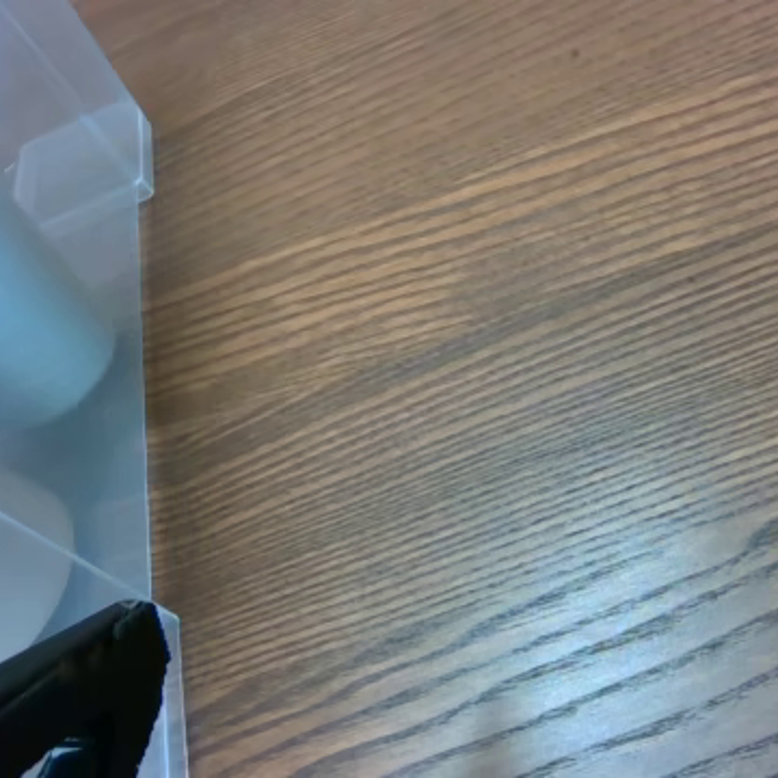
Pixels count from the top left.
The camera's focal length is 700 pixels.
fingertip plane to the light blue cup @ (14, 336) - 11.9 centimeters
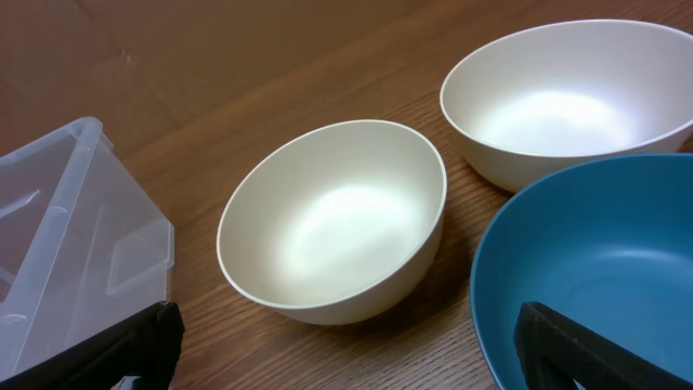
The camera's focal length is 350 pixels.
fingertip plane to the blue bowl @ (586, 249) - 11.1 centimeters
